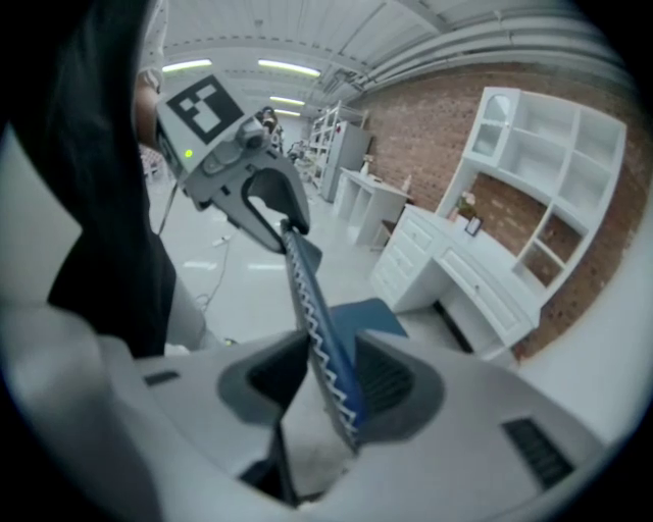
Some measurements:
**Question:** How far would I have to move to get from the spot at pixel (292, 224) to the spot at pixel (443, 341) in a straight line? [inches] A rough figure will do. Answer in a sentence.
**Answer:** The spot at pixel (292, 224) and the spot at pixel (443, 341) sit about 59 inches from each other.

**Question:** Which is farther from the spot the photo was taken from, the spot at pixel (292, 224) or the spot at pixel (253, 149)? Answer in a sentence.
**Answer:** Between the spot at pixel (292, 224) and the spot at pixel (253, 149), the object deeper in the scene is the spot at pixel (292, 224).

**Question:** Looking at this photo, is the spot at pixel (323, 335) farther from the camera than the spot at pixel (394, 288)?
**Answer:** no

